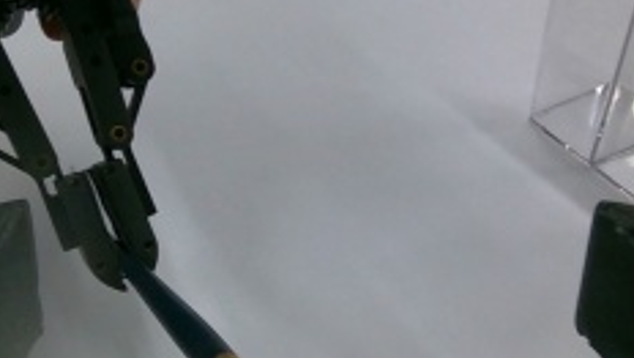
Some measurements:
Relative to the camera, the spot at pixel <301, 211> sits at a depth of 0.271 m.
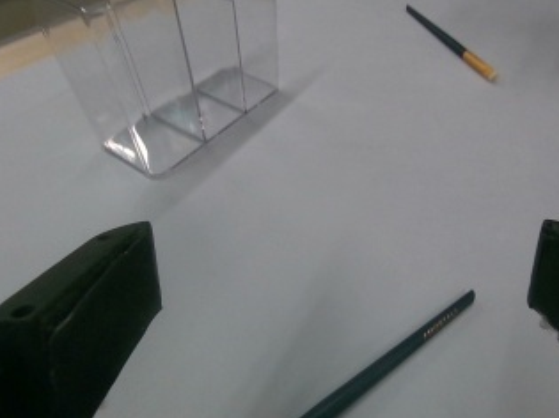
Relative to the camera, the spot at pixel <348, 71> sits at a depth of 0.320 m.
